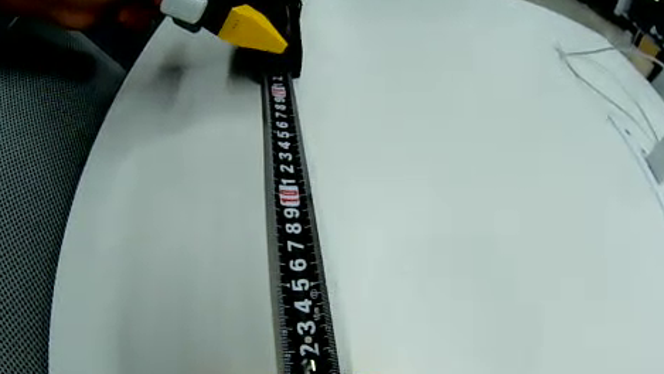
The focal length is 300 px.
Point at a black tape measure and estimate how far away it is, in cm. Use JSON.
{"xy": [310, 373], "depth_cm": 10.7}
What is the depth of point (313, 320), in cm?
11.8
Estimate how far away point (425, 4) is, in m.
0.30
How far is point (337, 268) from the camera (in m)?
0.15
